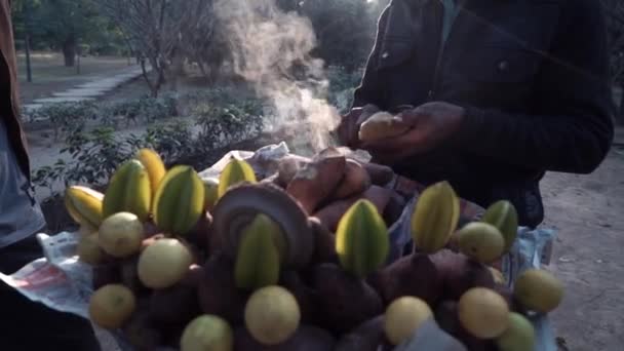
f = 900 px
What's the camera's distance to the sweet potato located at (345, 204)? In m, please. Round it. Depth: 1.61 m.
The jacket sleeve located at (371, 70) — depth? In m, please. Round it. Maybe 1.93 m.
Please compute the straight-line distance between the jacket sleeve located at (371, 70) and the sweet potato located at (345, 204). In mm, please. It's about 424 mm.
